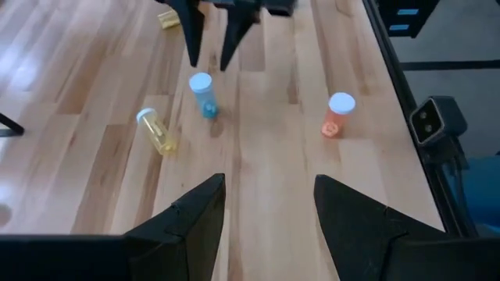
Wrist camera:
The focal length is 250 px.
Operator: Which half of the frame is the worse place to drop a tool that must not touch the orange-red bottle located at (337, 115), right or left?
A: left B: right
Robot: B
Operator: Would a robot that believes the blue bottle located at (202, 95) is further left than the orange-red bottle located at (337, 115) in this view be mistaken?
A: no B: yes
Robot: A
